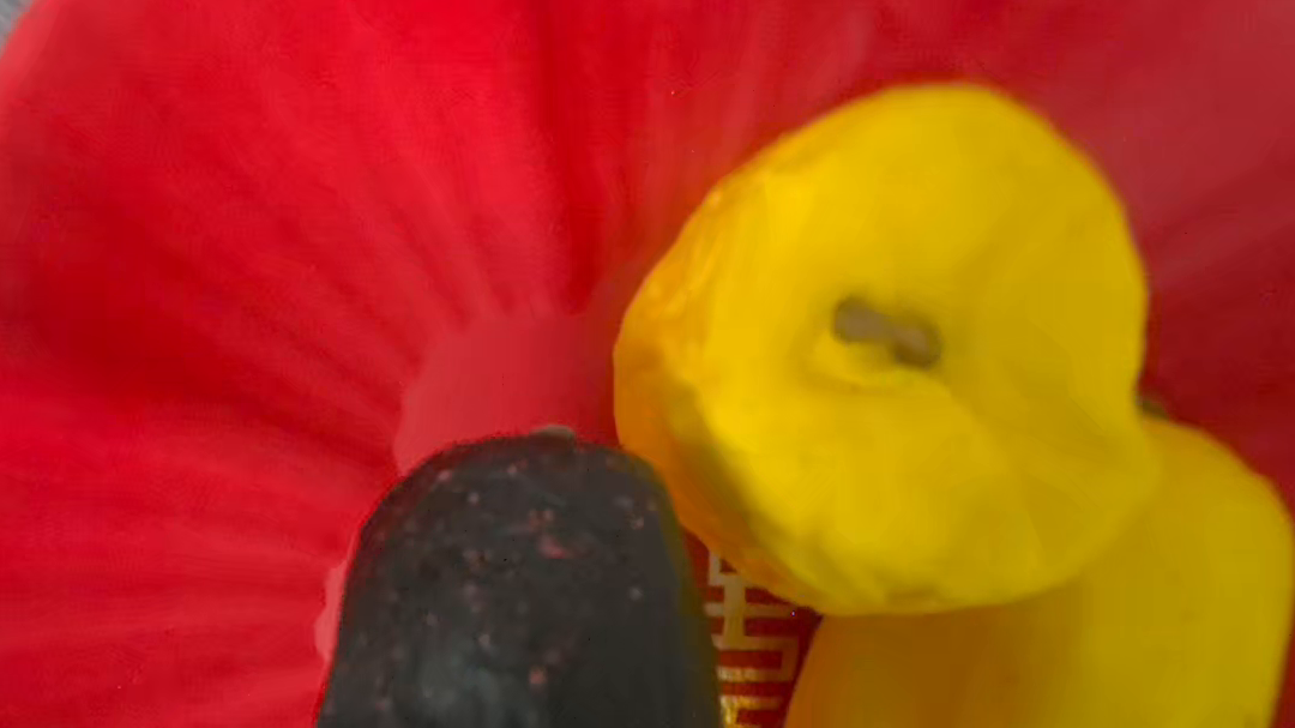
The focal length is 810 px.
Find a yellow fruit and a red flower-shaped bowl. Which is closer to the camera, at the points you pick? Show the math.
Yellow fruit: at (883, 323), depth ≈ 9.3 cm
Red flower-shaped bowl: at (363, 113), depth ≈ 12.3 cm
Depths: 9.3 < 12.3
Answer: yellow fruit
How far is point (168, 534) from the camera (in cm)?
12.4
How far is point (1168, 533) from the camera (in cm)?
10.5
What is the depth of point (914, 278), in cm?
9.3
